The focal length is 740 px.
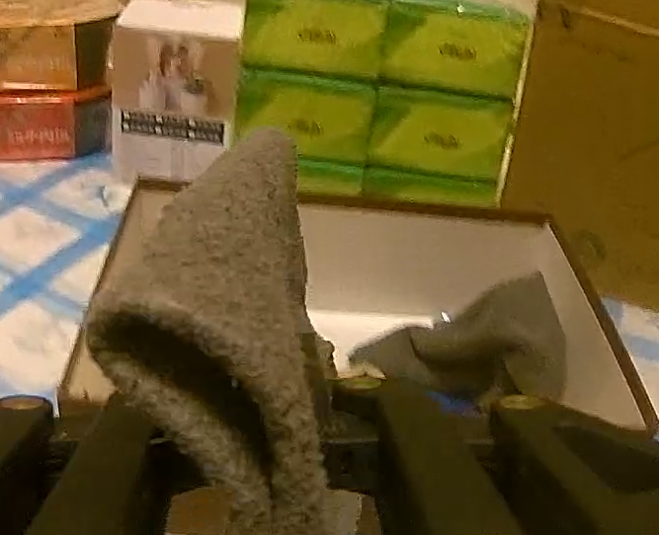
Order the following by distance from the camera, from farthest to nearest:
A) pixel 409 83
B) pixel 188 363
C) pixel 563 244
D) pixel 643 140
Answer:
pixel 409 83
pixel 643 140
pixel 563 244
pixel 188 363

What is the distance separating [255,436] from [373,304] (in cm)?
54.5

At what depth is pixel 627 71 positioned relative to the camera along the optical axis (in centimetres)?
58.6

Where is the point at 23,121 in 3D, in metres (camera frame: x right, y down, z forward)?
(-0.339, -0.156, 0.757)

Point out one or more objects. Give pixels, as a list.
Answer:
- grey fleecy cloth (215, 320)

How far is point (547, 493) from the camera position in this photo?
8.1 cm

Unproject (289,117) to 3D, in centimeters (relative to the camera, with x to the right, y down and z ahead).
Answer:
(-3.7, -14.1, 68.5)

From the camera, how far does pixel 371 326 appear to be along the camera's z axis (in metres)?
0.63

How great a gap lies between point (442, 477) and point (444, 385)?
48.1 cm

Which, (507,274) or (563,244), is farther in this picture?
(507,274)

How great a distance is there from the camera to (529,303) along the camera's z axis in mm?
490

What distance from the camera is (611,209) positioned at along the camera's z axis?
660 millimetres

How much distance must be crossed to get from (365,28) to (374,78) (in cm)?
4.8

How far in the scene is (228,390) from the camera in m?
0.09

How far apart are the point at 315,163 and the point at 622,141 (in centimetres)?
29.2

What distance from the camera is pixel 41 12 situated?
28.56 inches

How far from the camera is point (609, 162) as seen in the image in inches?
25.11

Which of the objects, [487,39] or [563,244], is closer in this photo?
[563,244]
